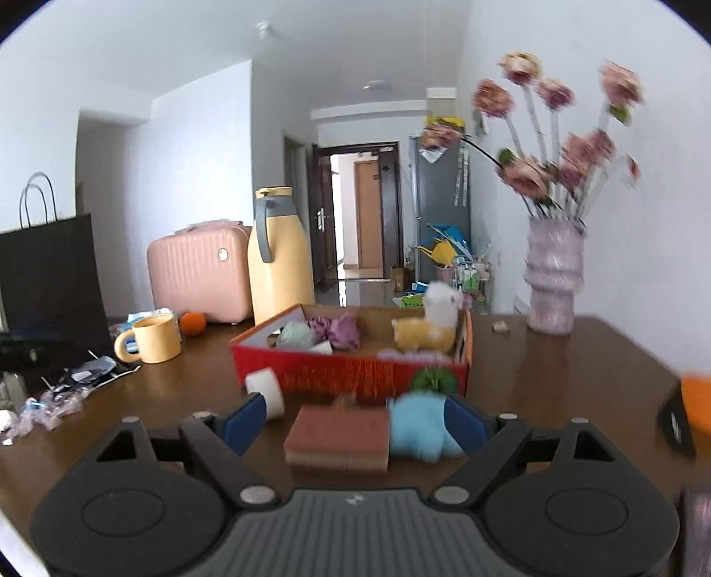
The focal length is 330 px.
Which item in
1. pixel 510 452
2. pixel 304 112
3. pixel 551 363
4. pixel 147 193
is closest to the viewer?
pixel 510 452

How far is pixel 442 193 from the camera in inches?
117.30

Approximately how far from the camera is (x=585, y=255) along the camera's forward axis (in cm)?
77.3

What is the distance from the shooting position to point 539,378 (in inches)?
17.44

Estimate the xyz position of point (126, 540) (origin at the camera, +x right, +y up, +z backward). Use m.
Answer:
(-0.041, -0.040, -0.038)

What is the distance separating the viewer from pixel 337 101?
3863 millimetres

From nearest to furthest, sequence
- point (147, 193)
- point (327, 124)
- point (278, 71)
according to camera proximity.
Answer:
point (278, 71) → point (147, 193) → point (327, 124)

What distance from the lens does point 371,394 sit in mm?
408

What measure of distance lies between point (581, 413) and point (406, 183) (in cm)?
467.1

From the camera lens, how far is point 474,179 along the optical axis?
2629 mm

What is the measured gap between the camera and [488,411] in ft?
1.25

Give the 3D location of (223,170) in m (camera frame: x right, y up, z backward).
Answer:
(-1.269, 1.418, -2.767)

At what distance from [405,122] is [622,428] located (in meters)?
4.89

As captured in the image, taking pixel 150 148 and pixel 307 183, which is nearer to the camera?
pixel 150 148

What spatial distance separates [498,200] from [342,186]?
3.55 m

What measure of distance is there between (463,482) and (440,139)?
561 mm

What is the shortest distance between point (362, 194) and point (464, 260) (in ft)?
9.85

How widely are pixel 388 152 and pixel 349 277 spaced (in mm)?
2074

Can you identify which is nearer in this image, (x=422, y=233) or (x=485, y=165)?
(x=485, y=165)

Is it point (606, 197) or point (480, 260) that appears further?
point (480, 260)

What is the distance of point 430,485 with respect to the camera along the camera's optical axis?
0.27 metres

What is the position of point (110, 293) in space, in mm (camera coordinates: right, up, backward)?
(-3184, 326, -3431)

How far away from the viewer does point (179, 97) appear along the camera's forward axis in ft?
8.48
